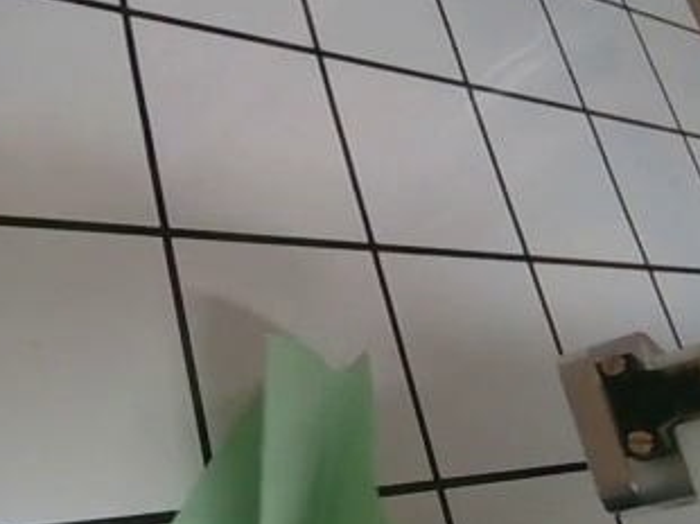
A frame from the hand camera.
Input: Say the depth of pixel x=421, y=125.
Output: ~44.2 centimeters
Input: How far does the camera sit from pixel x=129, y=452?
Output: ~27.3 centimeters
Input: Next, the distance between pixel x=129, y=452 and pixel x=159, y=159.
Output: ~11.4 centimeters
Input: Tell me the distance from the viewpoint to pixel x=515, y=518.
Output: ~36.7 centimeters
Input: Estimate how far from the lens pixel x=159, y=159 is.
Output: ~33.0 centimeters
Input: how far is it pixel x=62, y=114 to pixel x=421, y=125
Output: ~19.0 centimeters
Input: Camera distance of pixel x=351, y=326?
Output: ~35.5 centimeters
